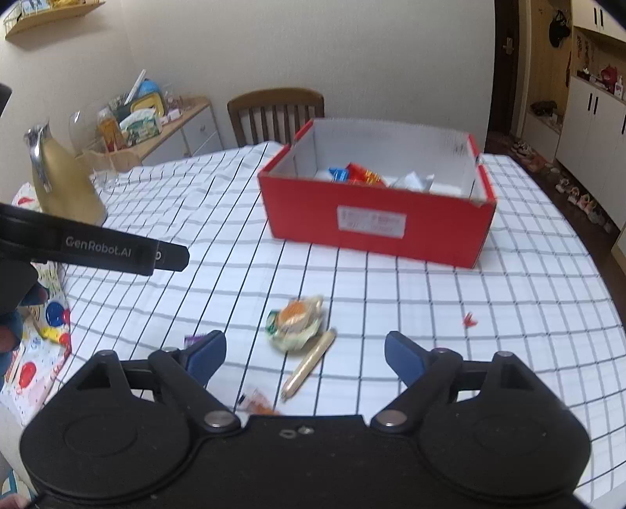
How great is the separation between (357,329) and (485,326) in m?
0.146

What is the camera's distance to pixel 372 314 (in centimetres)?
30.8

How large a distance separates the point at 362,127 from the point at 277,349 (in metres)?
0.374

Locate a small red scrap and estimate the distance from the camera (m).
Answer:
[470,320], 0.282 m

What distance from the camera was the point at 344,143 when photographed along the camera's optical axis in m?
0.476

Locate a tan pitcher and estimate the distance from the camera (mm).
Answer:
(65, 184), 430 mm

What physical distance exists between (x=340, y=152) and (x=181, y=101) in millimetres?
992

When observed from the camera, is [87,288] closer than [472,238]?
No

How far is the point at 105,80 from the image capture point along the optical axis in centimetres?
80.6

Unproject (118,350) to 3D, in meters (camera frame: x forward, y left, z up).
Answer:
(0.304, 0.240, -0.106)

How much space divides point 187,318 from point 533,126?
10.183 ft

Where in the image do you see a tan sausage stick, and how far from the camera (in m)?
(309,366), 0.267 m

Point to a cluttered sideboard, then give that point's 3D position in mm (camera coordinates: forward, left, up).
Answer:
[157, 121], at (832, 525, 507)

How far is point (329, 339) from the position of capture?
0.285 metres

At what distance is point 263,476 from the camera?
0.041 meters

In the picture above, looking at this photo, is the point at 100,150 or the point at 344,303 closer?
the point at 344,303

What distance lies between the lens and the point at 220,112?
1160 mm

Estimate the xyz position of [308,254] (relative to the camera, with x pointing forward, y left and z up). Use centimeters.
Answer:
(38.3, -0.1, 1.6)

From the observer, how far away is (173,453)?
42mm

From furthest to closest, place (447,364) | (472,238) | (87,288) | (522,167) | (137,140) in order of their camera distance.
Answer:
(522,167) → (137,140) → (87,288) → (472,238) → (447,364)

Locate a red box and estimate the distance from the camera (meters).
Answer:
(376, 223), 0.329 meters

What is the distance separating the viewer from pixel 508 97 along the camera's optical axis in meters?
2.037

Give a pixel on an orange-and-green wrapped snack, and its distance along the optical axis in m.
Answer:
(295, 321), 0.274 m
